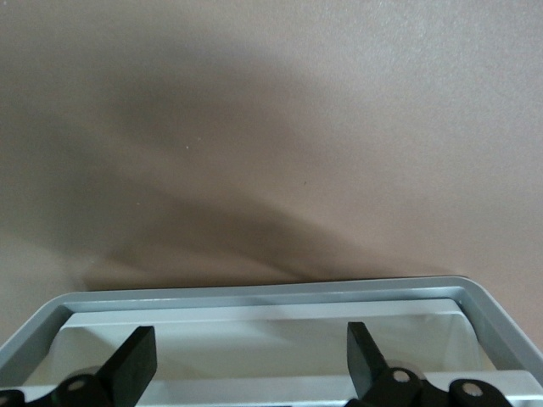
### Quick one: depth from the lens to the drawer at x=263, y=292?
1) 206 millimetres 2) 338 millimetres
1) 206 millimetres

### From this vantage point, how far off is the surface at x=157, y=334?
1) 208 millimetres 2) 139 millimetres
1) 208 millimetres

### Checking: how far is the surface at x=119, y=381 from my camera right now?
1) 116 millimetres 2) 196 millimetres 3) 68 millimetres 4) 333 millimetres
1) 116 millimetres

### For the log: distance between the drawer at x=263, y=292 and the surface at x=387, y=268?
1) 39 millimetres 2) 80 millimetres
2) 80 millimetres

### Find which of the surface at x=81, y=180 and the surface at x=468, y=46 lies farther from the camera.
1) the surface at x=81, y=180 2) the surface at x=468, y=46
1) the surface at x=81, y=180

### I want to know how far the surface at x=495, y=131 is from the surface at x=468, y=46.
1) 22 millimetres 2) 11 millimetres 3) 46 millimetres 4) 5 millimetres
3) 46 millimetres

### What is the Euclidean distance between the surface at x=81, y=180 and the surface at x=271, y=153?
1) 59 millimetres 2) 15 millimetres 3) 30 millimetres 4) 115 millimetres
4) 115 millimetres

